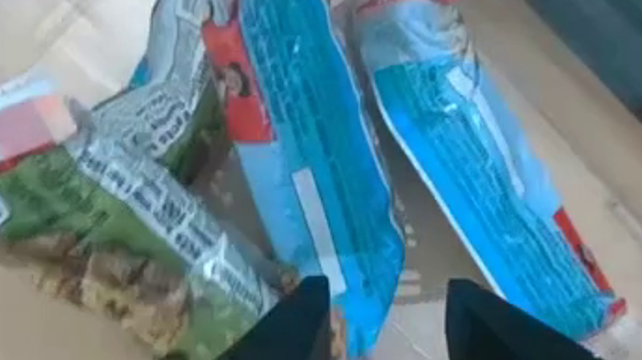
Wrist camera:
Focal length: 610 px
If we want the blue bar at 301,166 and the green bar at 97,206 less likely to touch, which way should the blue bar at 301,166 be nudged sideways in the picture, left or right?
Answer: Right.
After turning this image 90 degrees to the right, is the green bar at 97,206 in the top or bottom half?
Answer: Top.
